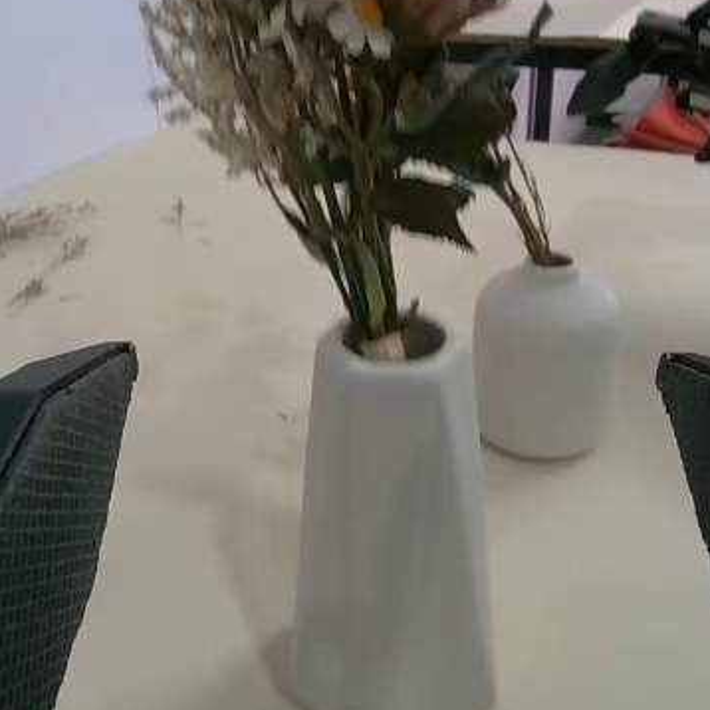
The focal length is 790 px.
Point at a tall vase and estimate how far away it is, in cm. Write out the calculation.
Location: (389, 530)
Endpoints: (300, 535), (482, 526)
Size in pixels = √((482 − 300)² + (535 − 526)²) = 182 px
Real size ≈ 5.1 cm
Depth = focal length × real size ÷ size in pixels = 790 × 5.1 ÷ 182 = 22.1 cm
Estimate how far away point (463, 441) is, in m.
0.203
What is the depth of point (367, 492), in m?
0.203
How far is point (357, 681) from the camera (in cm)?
22.7
